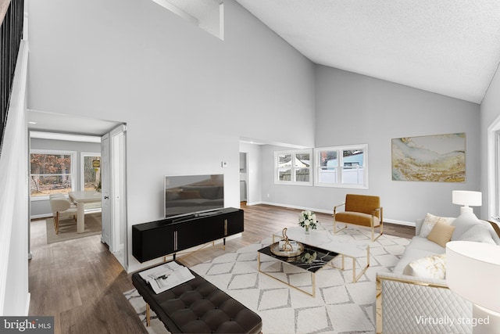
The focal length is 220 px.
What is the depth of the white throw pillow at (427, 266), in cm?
169.4
